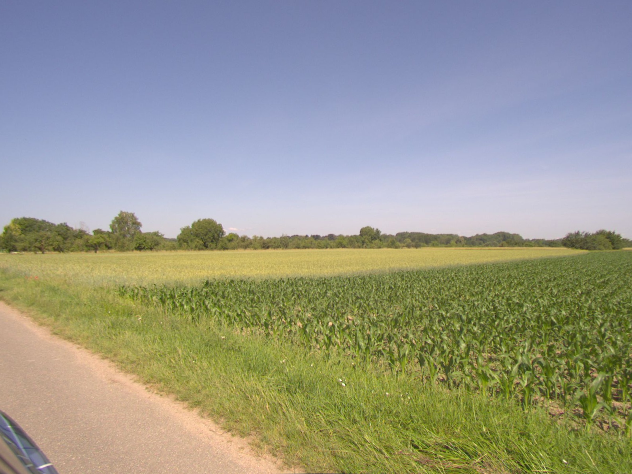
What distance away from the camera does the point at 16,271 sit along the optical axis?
2043cm

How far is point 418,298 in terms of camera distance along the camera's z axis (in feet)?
41.8

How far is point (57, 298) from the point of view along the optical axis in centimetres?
979

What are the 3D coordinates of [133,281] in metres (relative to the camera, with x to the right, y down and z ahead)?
(-8.19, 1.93, 17.93)

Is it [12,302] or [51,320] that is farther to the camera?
[12,302]

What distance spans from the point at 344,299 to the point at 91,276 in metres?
11.3

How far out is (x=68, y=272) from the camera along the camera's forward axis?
18.7 metres

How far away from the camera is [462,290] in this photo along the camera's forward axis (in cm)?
1560

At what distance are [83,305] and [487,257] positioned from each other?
53678 mm

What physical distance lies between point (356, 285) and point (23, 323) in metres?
12.8

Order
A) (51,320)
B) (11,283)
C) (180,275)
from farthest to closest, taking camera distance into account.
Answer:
(180,275), (11,283), (51,320)

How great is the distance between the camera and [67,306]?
27.8 ft

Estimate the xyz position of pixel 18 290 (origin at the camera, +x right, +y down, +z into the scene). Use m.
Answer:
(-9.61, 1.69, 13.00)

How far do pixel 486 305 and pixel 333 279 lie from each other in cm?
1042

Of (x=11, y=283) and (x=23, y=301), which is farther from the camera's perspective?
(x=11, y=283)

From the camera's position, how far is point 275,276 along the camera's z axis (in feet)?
70.1

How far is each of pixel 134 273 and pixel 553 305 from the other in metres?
17.6

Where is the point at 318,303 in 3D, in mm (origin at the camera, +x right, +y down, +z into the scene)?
(123, 2232, 13662)

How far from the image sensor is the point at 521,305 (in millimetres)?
11307

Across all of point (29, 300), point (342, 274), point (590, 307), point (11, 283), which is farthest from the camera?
point (342, 274)

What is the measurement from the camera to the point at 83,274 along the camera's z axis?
18.1 meters

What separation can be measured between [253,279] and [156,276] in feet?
15.2

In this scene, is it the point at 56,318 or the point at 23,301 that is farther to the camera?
the point at 23,301
